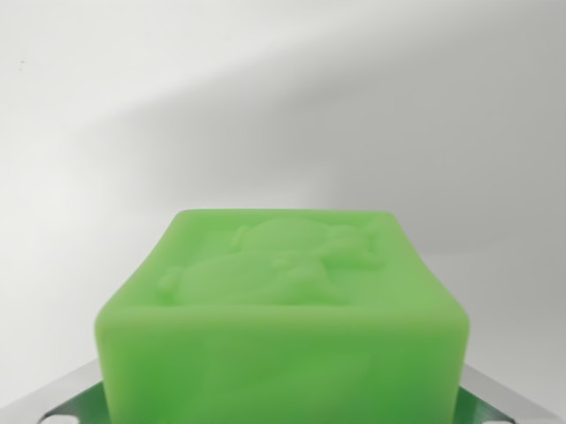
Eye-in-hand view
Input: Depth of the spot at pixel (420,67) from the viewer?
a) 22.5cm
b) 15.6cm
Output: b
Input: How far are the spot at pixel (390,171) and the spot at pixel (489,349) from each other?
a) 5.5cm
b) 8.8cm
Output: b
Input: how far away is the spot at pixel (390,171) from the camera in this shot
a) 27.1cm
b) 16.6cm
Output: b
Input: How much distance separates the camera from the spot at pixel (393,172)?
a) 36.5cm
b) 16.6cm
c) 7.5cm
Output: b
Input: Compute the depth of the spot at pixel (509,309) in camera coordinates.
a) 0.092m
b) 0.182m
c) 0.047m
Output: b
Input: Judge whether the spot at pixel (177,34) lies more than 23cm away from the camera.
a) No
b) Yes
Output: a
